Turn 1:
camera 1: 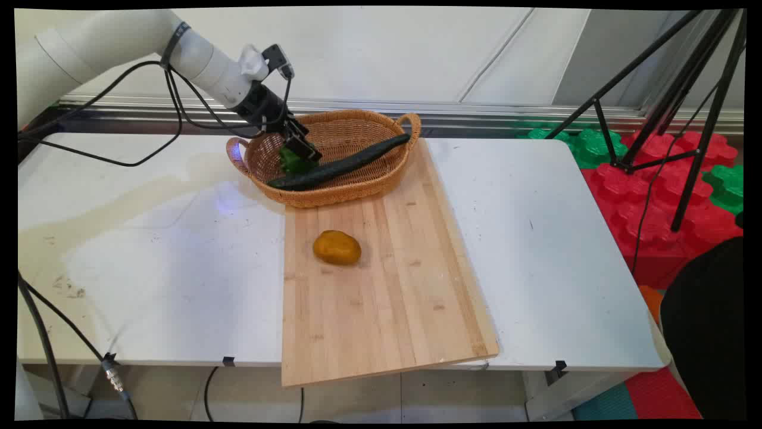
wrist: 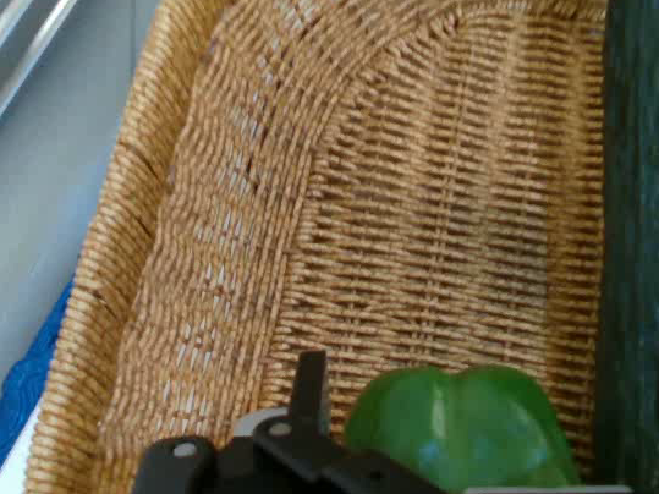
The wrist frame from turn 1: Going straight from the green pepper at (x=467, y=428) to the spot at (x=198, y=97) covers 0.134 metres.
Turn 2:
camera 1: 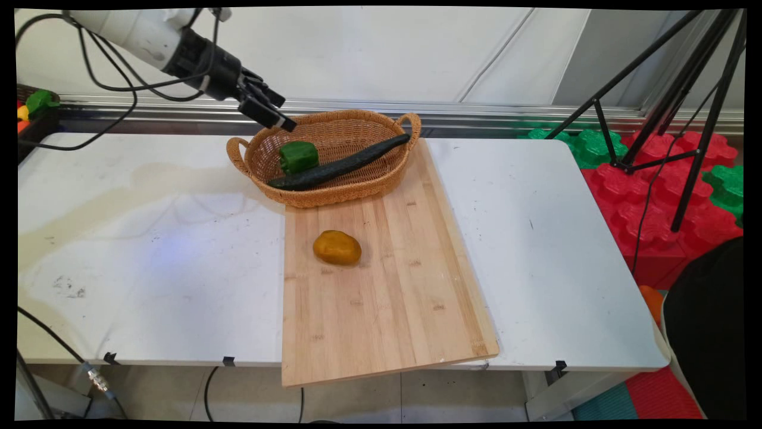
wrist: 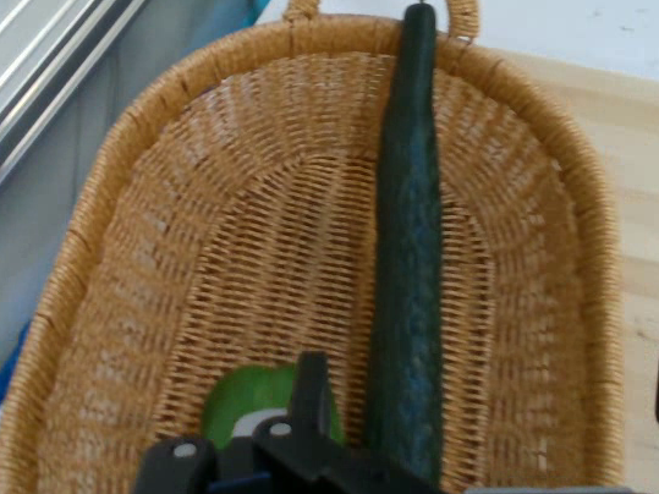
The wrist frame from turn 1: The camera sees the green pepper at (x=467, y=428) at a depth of 0.188 metres.
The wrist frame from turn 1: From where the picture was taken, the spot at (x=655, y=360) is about 0.208 metres away.
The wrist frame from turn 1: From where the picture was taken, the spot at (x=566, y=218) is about 0.268 metres away.
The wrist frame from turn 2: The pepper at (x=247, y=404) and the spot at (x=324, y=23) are 0.215 metres apart.
